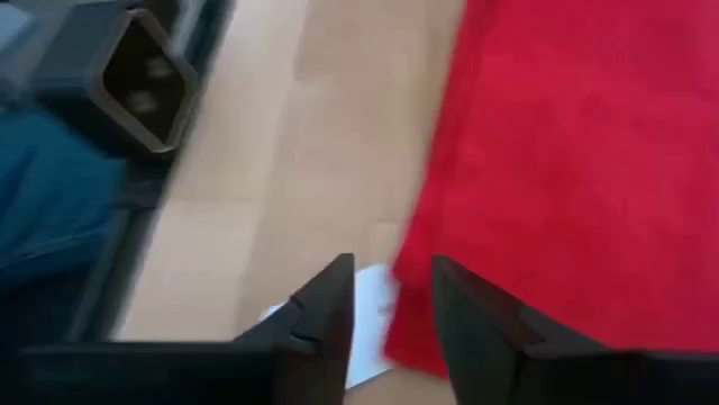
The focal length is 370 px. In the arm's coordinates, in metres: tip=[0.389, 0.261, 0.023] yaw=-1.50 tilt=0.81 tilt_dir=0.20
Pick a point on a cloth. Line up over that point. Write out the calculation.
Cloth: pixel (567, 204)
Going straight down, the gripper lands at: (398, 287)
Error right in the image ≈ 0.068 m
Error up in the image ≈ 0.032 m
Image right, in the arm's axes = (cos(yaw), sin(yaw)) = (cos(-1.50), sin(-1.50)) = (0.071, -0.997)
Image up, in the arm's axes = (-sin(yaw), cos(yaw)) = (0.997, 0.071)
Move = error right × image right + error up × image up = 0.068 × (0.071, -0.997) + 0.032 × (0.997, 0.071) = (0.037, -0.066) m
New position = tip + move = (0.389, 0.261) + (0.037, -0.066) = (0.426, 0.195) m
Length of the move = √(0.037² + (-0.066)²) = 0.076 m
Lined up to begin with (within 0.02 m)? 0.076 ≥ 0.02, so no
